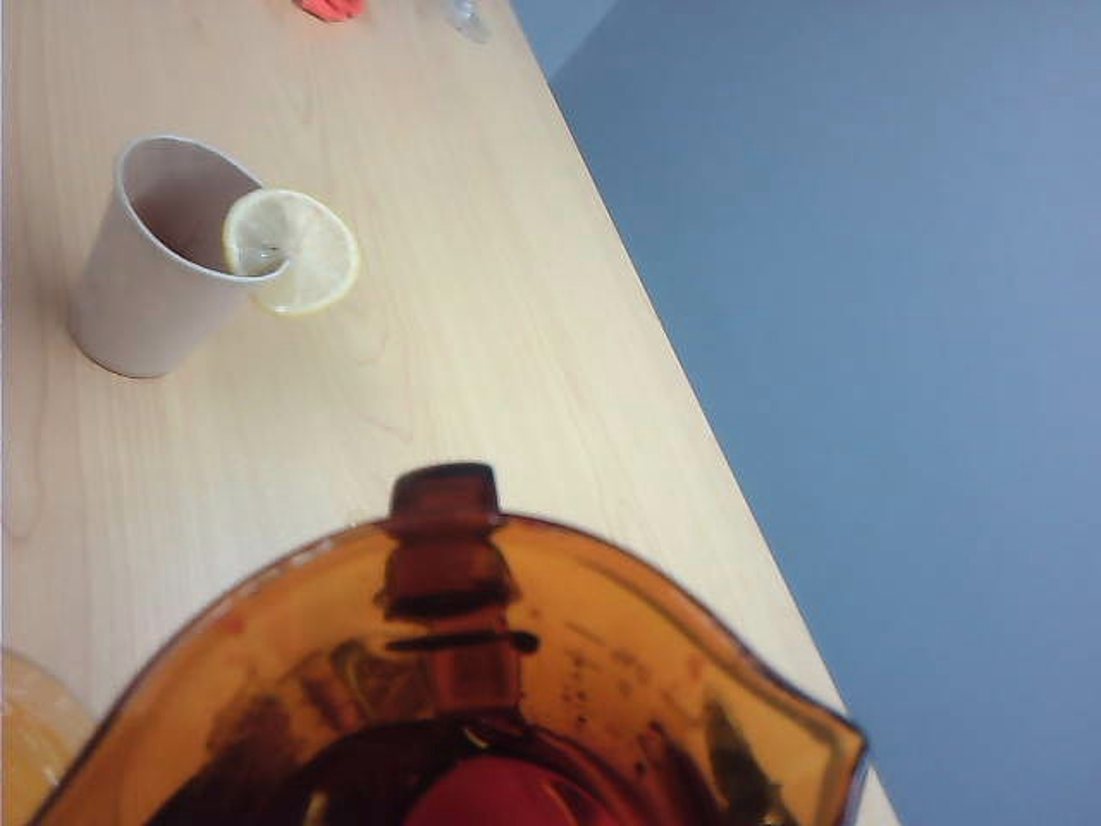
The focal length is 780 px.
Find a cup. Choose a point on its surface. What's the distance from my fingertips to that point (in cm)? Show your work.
Where the fingertips would meet: pixel (487, 715), depth ≈ 9.6 cm
Cup: pixel (155, 293), depth ≈ 31.6 cm
Ahead = object depth - fingertip depth = 31.6 - 9.6 = 22.0 cm
Right of the fingertips ≈ -15.4 cm
Down from the fingertips ≈ -8.4 cm
Distance = sqrt(ahead^2 + right^2 + down^2) = sqrt(22.0^2 + (-15.4)^2 + (-8.4)^2) = 28.1 cm
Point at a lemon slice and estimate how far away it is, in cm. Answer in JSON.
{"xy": [277, 228], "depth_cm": 34.2}
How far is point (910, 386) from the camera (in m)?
1.378
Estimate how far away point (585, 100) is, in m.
2.245
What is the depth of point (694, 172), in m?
1.884
